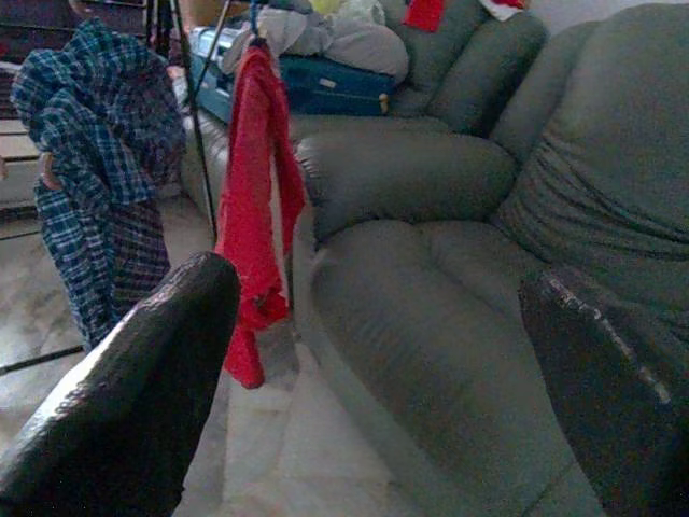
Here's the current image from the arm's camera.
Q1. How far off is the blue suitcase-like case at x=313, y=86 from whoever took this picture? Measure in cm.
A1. 108.0 cm

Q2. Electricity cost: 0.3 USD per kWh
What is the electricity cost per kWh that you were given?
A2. The electricity cost is 0.3 USD per kWh.

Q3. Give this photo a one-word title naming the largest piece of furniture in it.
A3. Sofa

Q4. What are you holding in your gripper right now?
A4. I'm not holding anything; there is nothing between my gripper's fingers.

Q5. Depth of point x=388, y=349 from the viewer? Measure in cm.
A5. 68.6 cm

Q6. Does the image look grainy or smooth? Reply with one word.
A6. Grainy

